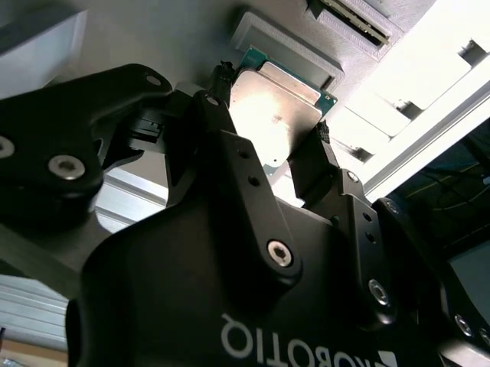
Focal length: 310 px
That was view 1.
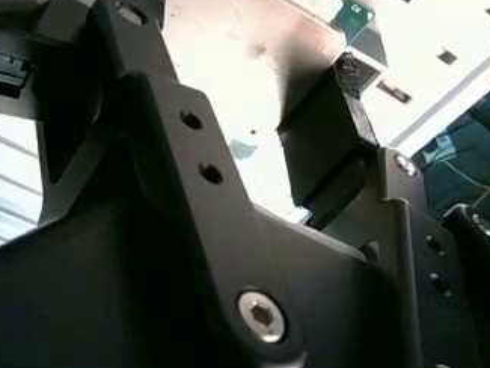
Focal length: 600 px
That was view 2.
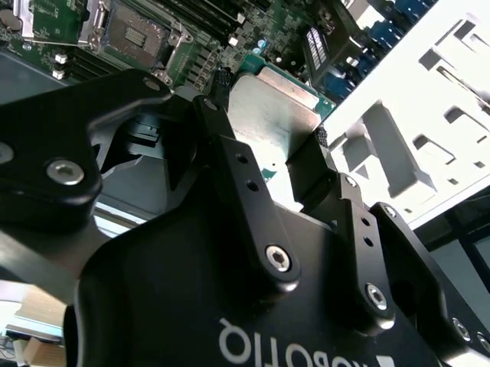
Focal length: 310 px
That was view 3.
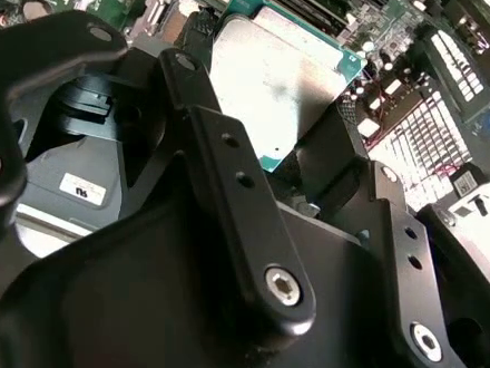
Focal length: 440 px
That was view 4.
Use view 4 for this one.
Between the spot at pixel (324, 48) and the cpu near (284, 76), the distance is 1.7 cm.
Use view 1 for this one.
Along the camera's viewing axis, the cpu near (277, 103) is 14.6 cm out.
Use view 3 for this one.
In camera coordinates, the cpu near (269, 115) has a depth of 14.4 cm.
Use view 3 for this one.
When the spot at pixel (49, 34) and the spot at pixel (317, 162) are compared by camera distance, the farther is the spot at pixel (49, 34).
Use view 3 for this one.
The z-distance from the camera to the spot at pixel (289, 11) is 28.3 cm.
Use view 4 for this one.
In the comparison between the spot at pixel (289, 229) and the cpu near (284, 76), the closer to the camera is the spot at pixel (289, 229).
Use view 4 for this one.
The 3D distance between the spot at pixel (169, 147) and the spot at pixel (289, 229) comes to 3.2 cm.
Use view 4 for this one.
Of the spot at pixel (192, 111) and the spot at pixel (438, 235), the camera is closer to the spot at pixel (192, 111).
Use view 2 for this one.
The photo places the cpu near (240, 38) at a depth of 14.6 cm.
